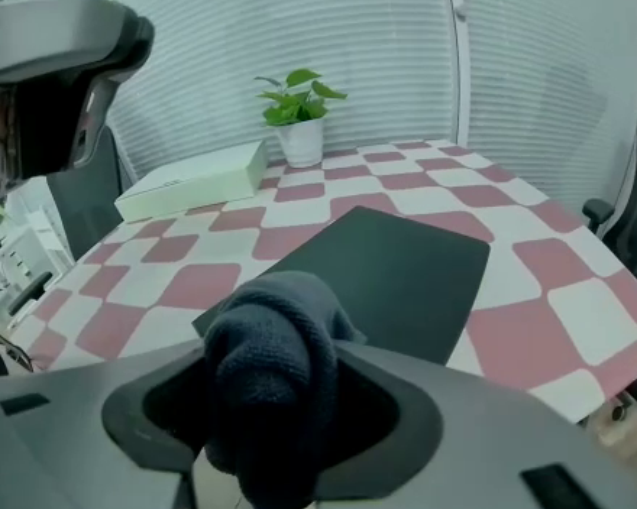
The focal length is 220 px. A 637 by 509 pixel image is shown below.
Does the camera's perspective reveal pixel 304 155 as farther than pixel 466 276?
Yes

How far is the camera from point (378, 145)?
0.532m

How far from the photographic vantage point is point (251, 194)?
360 millimetres

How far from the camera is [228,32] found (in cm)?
35.5

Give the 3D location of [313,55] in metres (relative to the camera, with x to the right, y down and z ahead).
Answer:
(0.012, -0.486, 0.418)

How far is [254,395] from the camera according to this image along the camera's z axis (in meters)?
0.067

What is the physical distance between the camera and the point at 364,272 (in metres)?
0.179

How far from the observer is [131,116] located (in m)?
0.454

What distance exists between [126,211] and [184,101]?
374mm

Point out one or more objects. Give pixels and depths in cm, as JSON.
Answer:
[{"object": "potted plant", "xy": [298, 116], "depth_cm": 39.0}, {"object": "desk", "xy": [162, 289], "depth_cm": 19.9}, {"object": "cloth", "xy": [270, 388], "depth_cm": 6.9}, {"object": "notebook", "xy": [385, 272], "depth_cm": 17.6}, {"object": "pale flat box", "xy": [191, 182], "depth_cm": 33.3}]

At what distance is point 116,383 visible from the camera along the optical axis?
43 mm

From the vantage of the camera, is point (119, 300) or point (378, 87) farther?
point (378, 87)

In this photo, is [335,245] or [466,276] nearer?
[466,276]

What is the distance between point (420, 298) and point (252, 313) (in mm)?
120

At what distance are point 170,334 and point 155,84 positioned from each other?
71.0 cm

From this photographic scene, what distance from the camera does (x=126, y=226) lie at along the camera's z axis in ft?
1.158

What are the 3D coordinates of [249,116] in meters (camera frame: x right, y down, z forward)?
(-0.176, -0.381, 0.507)

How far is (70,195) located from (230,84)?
701mm
